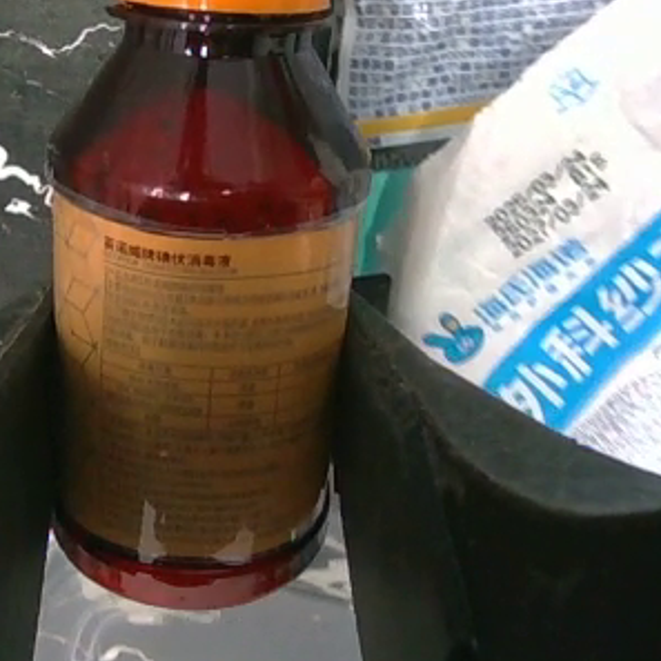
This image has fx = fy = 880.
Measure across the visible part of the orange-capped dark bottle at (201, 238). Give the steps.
Physical size ≈ 3.9 cm
Endpoints: (54, 238), (354, 238)
Size in the image = 354 - 54 = 300 px
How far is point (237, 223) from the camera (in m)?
0.102
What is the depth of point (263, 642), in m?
0.186
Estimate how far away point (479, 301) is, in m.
0.133
